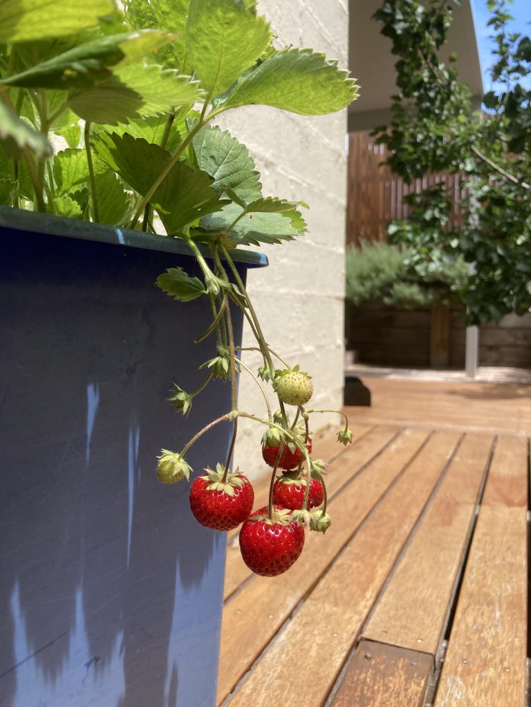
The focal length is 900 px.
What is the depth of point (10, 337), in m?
0.43
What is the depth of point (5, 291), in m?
0.43
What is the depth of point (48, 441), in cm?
44.8
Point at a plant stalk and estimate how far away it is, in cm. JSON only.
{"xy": [91, 172], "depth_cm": 46.6}
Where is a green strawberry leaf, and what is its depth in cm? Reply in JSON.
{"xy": [295, 84], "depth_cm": 45.9}
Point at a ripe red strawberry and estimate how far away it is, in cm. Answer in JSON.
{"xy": [271, 541], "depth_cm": 46.8}
